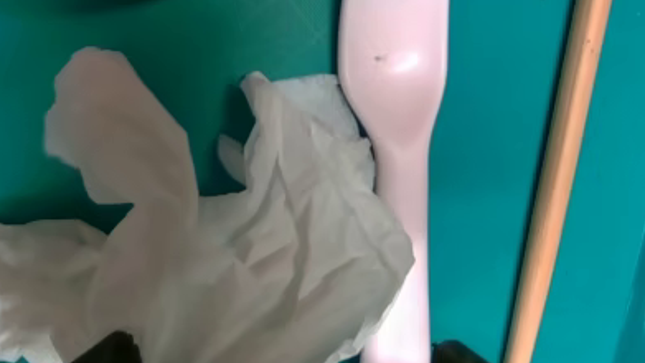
1. Checking: how far is pixel (x=144, y=119) from my camera right now?
(1) 10.8cm
(2) 17.0cm
(3) 26.6cm
(1) 10.8cm
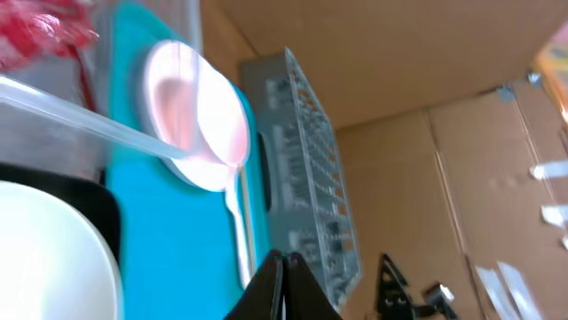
2. Checking: how far is pixel (x=492, y=221) from my camera right now?
(1) 23.5cm
(2) 11.5cm
(3) 48.0cm
(4) 98.1cm
(4) 98.1cm
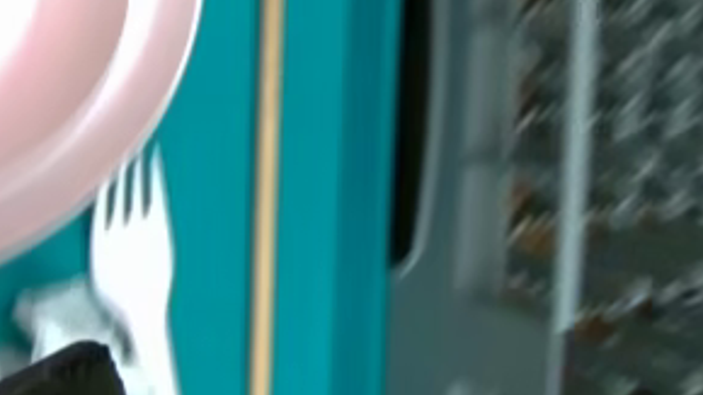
3. Checking: how far is pixel (x=459, y=98) from my camera right now?
(1) 9.6cm
(2) 52.7cm
(3) 29.8cm
(4) 16.9cm
(3) 29.8cm
